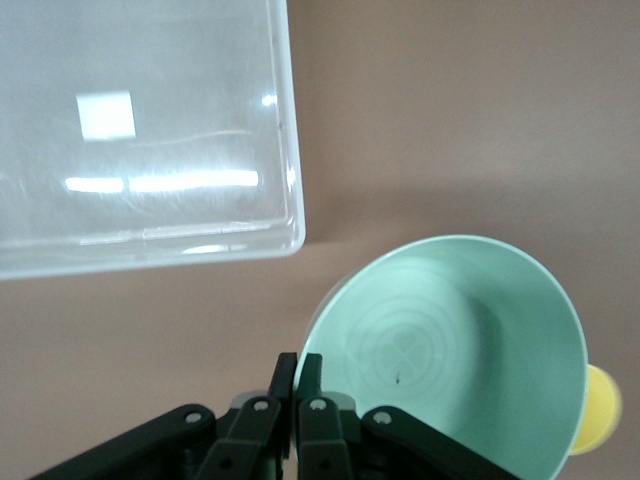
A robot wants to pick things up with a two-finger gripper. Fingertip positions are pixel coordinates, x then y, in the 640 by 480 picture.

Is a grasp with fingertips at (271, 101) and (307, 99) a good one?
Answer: Yes

